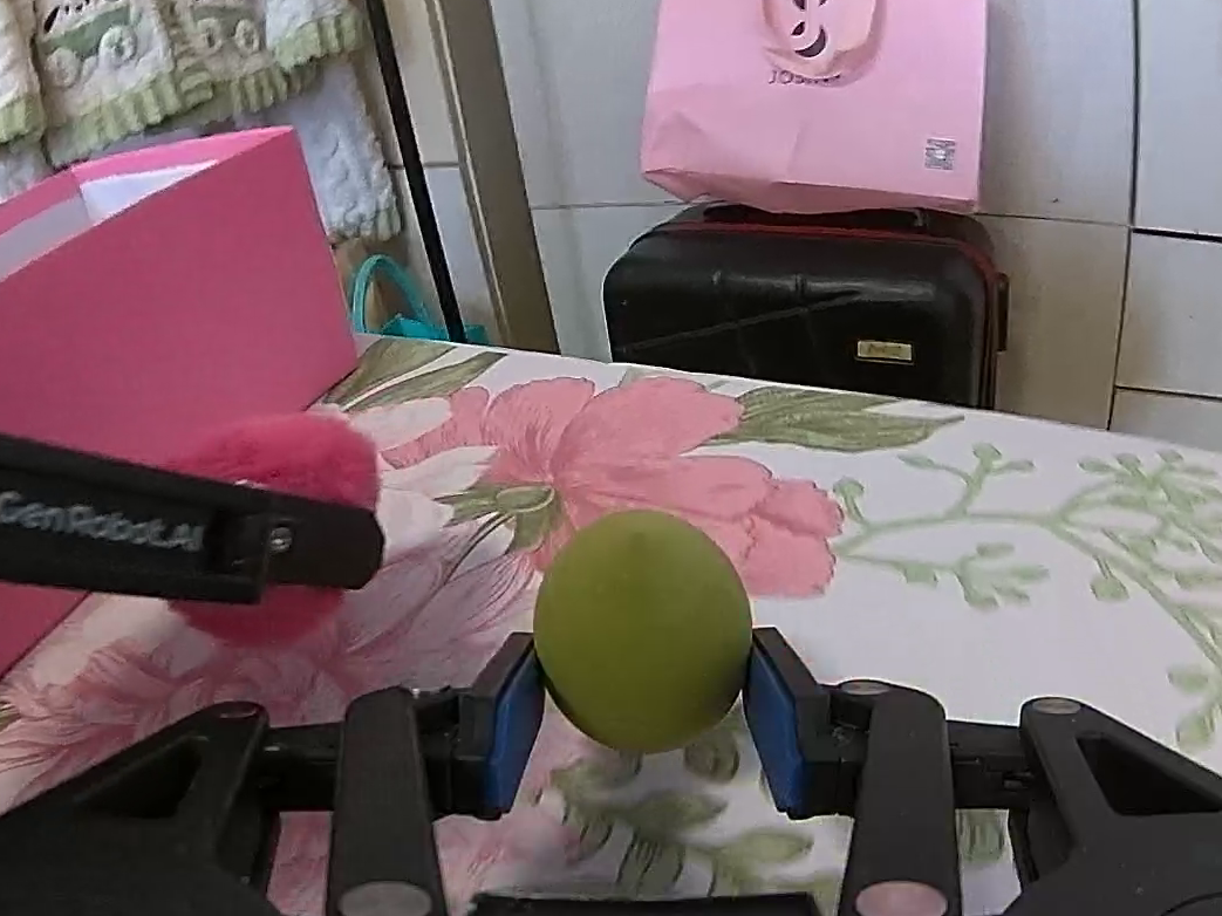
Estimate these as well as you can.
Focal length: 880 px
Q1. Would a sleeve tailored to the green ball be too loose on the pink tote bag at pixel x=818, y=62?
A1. No.

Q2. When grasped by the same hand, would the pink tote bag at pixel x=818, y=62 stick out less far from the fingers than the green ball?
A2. No.

